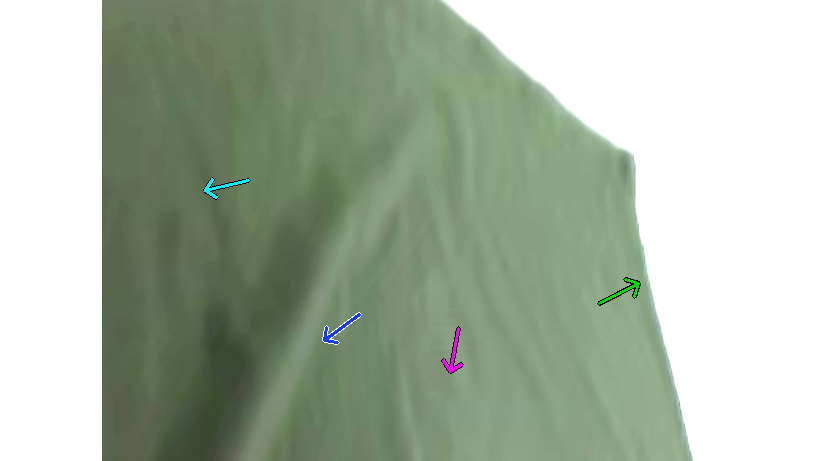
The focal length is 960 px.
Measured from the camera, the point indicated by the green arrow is 23.6 inches away.
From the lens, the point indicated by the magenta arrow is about 16.0 inches away.
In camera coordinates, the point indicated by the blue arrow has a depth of 13.9 inches.
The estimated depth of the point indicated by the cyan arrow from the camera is 13.2 inches.
